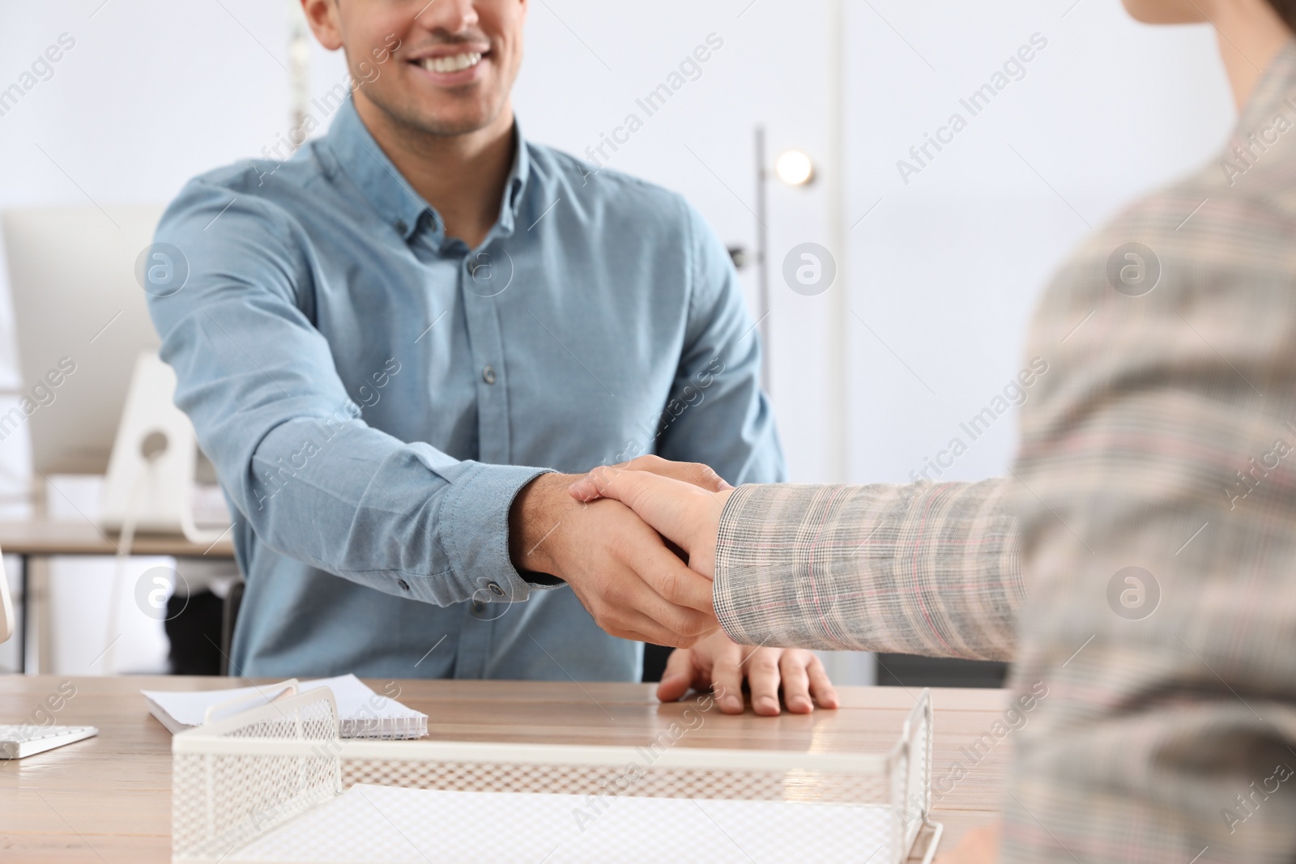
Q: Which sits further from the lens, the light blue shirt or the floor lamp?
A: The floor lamp
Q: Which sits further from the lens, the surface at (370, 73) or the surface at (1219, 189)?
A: The surface at (370, 73)
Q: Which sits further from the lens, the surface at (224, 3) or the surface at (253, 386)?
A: The surface at (224, 3)
